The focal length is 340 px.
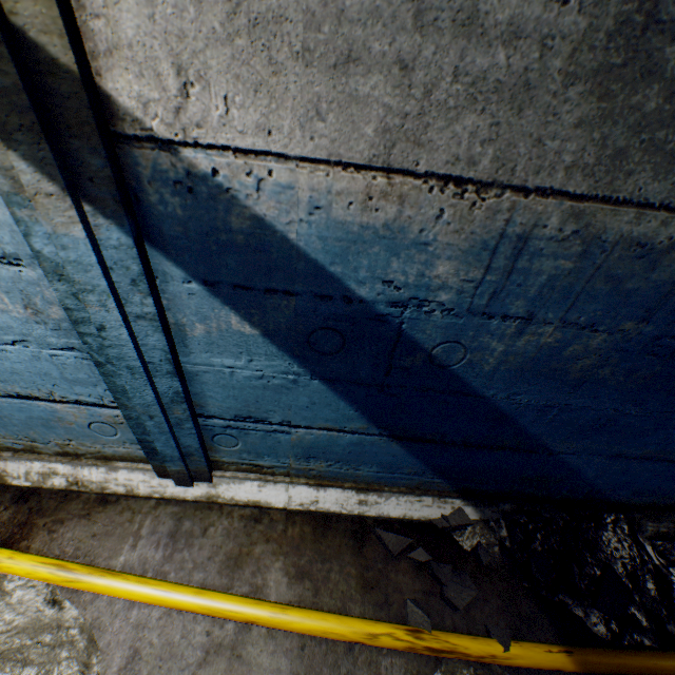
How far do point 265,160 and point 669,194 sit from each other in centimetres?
84

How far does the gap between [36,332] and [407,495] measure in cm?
164

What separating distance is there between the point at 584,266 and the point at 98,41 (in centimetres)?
108

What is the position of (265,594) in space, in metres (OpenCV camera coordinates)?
(-0.31, 1.10, 1.44)

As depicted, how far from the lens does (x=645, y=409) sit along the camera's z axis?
1180 mm

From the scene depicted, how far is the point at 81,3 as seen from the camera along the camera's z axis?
0.54 meters

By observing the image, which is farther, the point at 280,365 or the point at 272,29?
the point at 280,365

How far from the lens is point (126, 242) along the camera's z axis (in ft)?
2.57

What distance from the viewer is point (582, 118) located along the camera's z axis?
0.62 meters

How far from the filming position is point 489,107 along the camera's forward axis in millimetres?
611

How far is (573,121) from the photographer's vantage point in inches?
24.4

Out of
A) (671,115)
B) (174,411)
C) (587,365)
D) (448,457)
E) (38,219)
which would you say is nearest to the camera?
(671,115)

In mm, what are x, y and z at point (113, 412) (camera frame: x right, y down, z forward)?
(-885, 298, 1333)

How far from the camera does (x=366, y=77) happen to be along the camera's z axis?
589mm

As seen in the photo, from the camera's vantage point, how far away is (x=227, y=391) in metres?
1.21

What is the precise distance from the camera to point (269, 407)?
1.27 meters

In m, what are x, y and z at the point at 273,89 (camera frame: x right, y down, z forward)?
(-0.11, -0.45, 0.61)

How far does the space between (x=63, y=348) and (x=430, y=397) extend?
4.03ft

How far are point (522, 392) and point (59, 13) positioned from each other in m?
1.41

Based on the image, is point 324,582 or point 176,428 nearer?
point 176,428

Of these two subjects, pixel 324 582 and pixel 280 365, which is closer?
pixel 280 365

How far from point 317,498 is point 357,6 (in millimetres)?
1743

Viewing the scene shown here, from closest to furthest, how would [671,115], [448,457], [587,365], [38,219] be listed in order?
[671,115] → [38,219] → [587,365] → [448,457]
